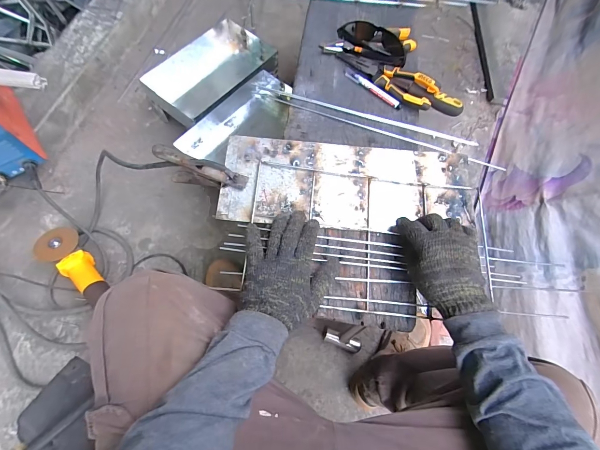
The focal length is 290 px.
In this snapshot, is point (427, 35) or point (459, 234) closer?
point (459, 234)

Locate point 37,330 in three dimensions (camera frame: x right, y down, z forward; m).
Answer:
(-0.670, 0.269, 0.746)

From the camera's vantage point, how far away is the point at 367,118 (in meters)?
0.56

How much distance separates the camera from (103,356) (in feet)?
1.06

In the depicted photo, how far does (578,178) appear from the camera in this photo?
0.68 meters

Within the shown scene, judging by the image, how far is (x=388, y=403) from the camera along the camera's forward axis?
611 mm

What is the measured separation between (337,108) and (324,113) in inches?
1.10

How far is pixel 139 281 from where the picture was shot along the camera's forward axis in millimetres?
352

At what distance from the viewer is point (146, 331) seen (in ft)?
1.06

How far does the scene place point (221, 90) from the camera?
0.96 m

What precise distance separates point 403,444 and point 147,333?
12.74 inches

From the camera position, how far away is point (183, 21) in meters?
1.16

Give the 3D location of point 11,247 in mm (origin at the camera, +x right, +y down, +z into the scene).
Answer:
(-803, 63, 815)

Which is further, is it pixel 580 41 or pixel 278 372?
pixel 580 41

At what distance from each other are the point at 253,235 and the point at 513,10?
1.62 meters

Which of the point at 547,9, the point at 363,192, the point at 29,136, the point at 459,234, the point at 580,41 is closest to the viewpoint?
the point at 459,234

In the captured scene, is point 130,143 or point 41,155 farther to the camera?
point 130,143

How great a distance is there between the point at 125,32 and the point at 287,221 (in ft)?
3.54

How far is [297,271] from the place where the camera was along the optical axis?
0.40 metres

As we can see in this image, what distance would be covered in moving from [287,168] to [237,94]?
20.77 inches

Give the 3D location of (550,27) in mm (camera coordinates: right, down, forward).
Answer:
(883, -697, 1033)

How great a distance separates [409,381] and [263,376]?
378 millimetres

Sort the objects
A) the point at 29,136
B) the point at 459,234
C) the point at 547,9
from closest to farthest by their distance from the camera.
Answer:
1. the point at 459,234
2. the point at 29,136
3. the point at 547,9
